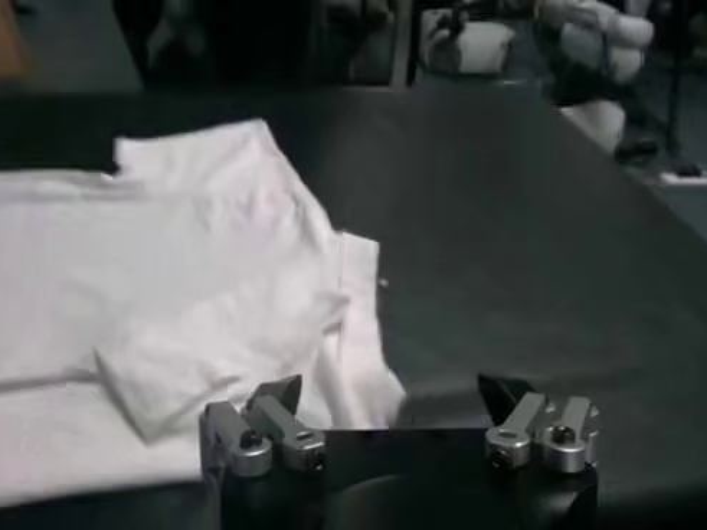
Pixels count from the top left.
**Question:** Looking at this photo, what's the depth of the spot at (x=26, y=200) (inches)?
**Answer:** 17.8 inches

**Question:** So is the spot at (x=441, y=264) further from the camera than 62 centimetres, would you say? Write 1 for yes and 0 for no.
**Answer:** 0

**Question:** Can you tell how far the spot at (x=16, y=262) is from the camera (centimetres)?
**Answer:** 39.0 centimetres

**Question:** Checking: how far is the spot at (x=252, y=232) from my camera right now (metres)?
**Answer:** 0.425 metres

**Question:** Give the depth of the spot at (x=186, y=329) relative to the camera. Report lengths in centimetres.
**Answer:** 34.4 centimetres

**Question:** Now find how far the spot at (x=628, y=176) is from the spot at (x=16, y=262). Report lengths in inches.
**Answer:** 23.7 inches

